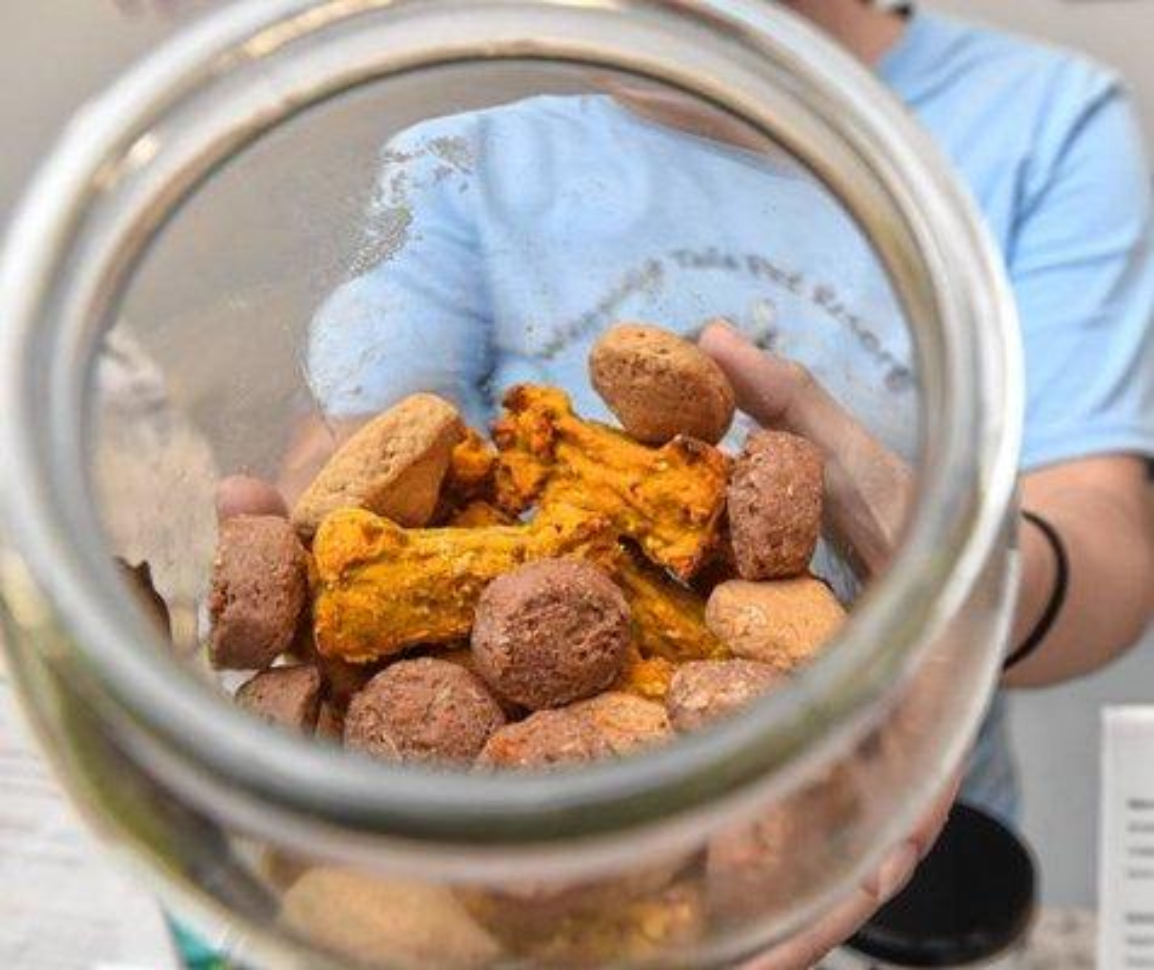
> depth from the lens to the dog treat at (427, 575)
51.5 centimeters
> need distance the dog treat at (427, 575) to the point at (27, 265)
10.1 centimeters
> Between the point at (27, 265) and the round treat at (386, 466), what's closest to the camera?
The point at (27, 265)
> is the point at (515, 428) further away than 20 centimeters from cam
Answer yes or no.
Yes
